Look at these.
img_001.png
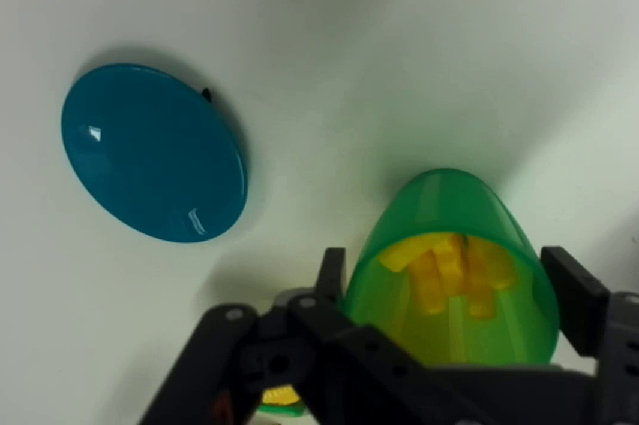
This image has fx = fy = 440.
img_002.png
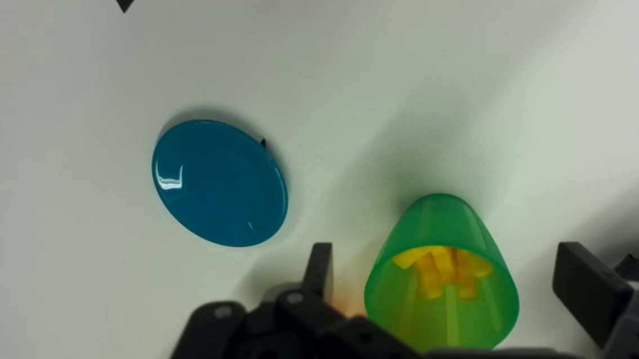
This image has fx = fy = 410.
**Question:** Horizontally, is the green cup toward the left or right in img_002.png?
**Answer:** Right

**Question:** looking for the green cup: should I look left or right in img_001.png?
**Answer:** Right

